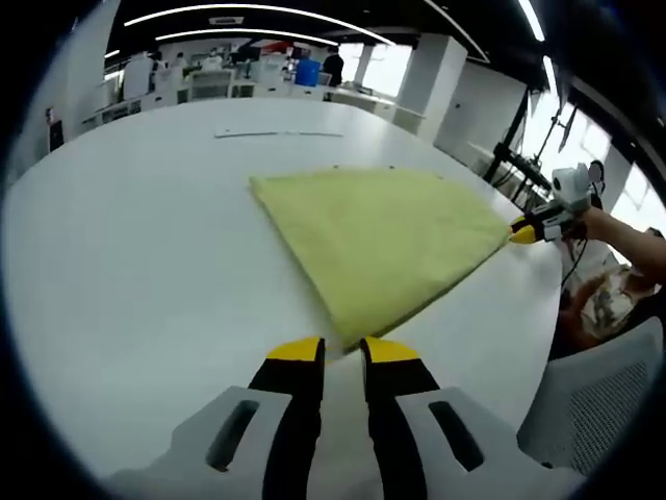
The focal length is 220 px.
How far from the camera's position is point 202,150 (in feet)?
0.92

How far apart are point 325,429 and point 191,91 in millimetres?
2379

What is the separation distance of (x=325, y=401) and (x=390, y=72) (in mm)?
6018

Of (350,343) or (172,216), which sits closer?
(350,343)

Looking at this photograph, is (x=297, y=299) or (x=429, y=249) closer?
(x=297, y=299)

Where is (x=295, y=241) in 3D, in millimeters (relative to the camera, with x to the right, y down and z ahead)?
(-40, -3, 180)

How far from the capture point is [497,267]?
244mm

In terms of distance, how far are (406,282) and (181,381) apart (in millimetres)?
180

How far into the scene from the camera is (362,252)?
0.19 m

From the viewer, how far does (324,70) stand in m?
3.38

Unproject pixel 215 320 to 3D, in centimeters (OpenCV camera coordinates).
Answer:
(-8.1, 4.8, 11.8)

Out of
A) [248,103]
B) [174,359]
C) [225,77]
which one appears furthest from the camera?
[225,77]

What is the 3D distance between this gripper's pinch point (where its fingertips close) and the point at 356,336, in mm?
16

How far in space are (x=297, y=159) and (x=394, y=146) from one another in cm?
32.6

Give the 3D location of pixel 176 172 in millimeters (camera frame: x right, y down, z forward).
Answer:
(-223, -97, 222)

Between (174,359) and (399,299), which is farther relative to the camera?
(399,299)

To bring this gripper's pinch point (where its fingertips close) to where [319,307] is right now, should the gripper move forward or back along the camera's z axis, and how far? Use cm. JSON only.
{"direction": "forward", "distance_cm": 2.3}

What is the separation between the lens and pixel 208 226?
6.80 inches

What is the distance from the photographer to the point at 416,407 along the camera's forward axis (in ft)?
0.18

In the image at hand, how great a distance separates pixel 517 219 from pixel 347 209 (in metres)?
0.33

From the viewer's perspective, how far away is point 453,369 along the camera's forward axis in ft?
0.43

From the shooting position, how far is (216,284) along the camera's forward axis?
0.14m

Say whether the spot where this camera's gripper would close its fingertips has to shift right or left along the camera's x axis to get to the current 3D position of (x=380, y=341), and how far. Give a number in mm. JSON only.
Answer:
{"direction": "right", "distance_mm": 21}

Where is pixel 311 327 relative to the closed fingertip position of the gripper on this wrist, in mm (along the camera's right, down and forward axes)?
(-18, 3, 11)

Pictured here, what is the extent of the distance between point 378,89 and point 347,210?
5.88m

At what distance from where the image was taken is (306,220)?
0.659 feet

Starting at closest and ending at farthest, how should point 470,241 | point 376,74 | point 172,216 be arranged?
point 172,216 → point 470,241 → point 376,74
